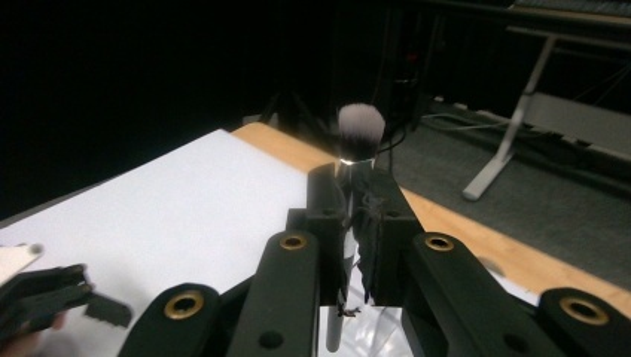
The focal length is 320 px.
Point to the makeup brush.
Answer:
[360, 130]

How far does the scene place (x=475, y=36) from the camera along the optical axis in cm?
191.2

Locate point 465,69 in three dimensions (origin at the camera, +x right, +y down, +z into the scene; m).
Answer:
(0.954, -0.693, 2.047)

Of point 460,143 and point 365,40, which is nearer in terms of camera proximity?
point 365,40

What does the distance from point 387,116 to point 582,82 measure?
0.940m

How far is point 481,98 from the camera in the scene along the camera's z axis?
208.2cm

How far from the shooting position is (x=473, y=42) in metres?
1.934

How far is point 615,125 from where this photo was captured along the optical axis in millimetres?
1322

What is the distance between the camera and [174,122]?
1231 millimetres

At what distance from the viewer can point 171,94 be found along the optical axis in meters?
1.182

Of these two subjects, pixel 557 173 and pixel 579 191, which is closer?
pixel 579 191

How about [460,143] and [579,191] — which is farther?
[460,143]

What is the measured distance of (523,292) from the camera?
388 millimetres

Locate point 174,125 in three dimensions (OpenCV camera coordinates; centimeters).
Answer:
(-53.7, -20.1, 123.6)

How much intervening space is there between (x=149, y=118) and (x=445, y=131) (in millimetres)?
1609

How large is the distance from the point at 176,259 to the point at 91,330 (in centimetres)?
11.3

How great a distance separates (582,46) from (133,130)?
1.953 m

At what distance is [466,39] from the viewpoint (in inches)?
76.84
